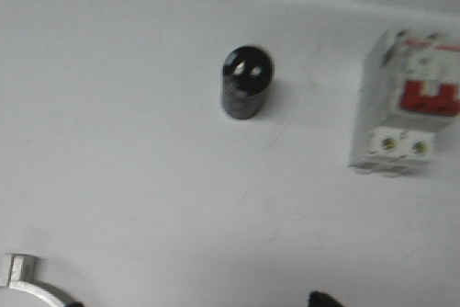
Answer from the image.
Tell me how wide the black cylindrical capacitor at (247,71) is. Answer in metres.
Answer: Something like 0.029 metres.
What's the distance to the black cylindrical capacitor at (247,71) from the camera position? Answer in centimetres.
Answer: 26.3 centimetres, roughly.
